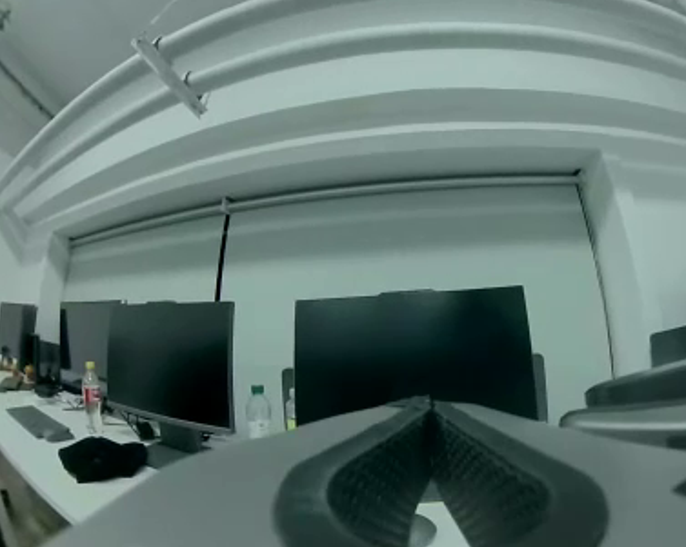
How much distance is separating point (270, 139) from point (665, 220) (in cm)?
176.7

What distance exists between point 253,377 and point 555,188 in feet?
5.225

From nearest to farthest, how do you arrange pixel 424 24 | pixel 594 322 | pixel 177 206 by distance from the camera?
1. pixel 424 24
2. pixel 594 322
3. pixel 177 206

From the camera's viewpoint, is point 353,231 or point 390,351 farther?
point 353,231

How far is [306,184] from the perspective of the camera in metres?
1.251

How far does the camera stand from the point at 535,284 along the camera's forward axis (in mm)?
909

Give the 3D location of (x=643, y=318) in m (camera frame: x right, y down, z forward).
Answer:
(1.012, 0.168, 0.573)

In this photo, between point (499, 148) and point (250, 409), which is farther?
point (499, 148)

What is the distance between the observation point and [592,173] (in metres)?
0.819

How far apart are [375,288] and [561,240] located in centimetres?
82.7

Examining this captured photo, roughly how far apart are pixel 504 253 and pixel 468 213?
0.233 metres

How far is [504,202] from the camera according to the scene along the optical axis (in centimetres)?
101.9

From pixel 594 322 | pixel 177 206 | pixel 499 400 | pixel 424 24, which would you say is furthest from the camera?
pixel 177 206

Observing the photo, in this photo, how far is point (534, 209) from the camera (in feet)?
3.186

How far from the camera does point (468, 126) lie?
0.959 meters

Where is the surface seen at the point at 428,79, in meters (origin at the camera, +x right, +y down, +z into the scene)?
(0.291, -0.778, 0.916)

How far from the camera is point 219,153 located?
4.369 ft

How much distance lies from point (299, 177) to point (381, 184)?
1.179 feet

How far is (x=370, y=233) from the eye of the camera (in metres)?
1.168

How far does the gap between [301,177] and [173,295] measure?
0.906 metres

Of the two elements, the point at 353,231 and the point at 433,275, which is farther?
the point at 353,231

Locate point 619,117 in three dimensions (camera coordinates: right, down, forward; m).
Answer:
(1.172, -0.741, 0.715)

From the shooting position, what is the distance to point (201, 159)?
1364mm
